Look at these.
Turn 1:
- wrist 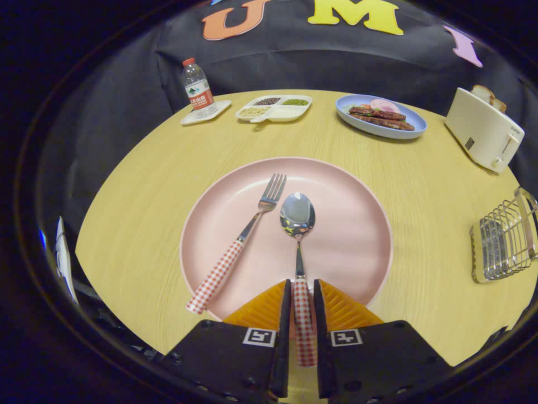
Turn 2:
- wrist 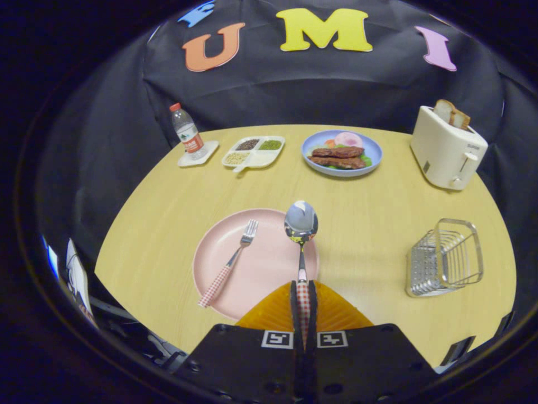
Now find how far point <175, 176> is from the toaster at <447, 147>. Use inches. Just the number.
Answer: 28.7
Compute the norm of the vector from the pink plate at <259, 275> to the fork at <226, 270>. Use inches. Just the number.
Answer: 2.1
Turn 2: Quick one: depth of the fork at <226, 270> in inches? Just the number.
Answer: 10.5
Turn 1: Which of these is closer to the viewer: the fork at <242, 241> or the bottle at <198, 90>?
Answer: fork
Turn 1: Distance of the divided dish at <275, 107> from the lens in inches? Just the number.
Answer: 14.1
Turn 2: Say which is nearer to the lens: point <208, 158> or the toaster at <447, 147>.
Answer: toaster at <447, 147>
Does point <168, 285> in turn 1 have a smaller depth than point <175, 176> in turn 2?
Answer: yes
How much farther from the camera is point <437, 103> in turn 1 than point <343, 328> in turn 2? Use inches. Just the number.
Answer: 11.6
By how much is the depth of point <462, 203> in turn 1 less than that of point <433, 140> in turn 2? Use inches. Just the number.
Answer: 4.1
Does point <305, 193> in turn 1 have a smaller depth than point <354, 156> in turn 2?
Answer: yes
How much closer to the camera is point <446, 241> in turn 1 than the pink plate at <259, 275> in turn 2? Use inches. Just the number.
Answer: 5.1
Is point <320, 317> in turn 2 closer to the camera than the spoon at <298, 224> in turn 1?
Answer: yes
